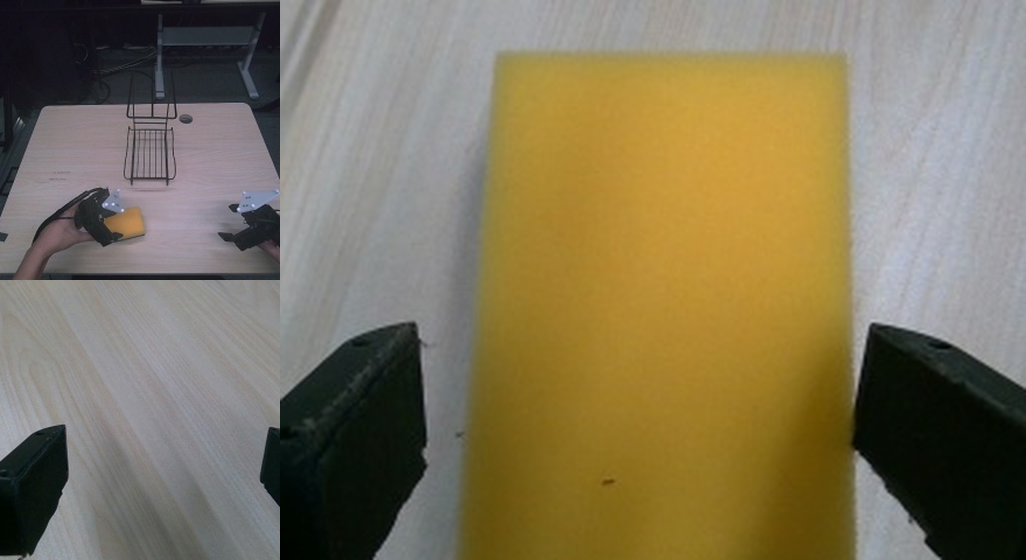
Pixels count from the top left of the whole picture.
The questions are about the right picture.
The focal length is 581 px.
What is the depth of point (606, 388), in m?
0.104
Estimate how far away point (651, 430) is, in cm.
10.2
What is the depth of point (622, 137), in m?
0.110
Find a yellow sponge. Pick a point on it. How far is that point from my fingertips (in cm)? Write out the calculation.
Where the fingertips would meet: pixel (638, 358), depth ≈ 11.4 cm
Yellow sponge: pixel (659, 332), depth ≈ 10.5 cm
Forward = object depth - fingertip depth = 10.5 - 11.4 = -0.9 cm
Right of the fingertips ≈ 0.3 cm
Down from the fingertips ≈ -0.5 cm
Straight-line distance = sqrt(forward^2 + right^2 + down^2) = sqrt((-0.9)^2 + 0.3^2 + (-0.5)^2) = 1.1 cm
